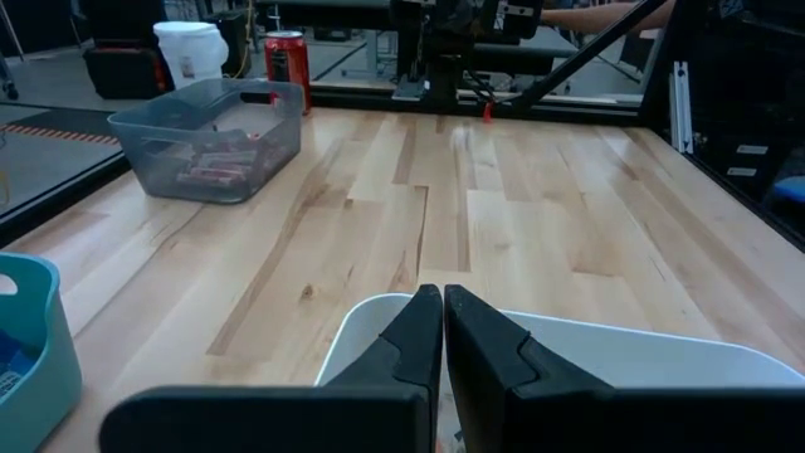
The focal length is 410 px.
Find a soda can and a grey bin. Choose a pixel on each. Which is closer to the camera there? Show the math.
Soda can: at (288, 66), depth ≈ 63.1 cm
Grey bin: at (165, 176), depth ≈ 41.5 cm
Comparison: 41.5 < 63.1
Answer: grey bin
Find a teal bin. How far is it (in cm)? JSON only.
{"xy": [30, 340], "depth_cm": 23.9}
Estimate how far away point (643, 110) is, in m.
0.684
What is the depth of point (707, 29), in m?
0.617
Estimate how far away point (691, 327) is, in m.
0.297
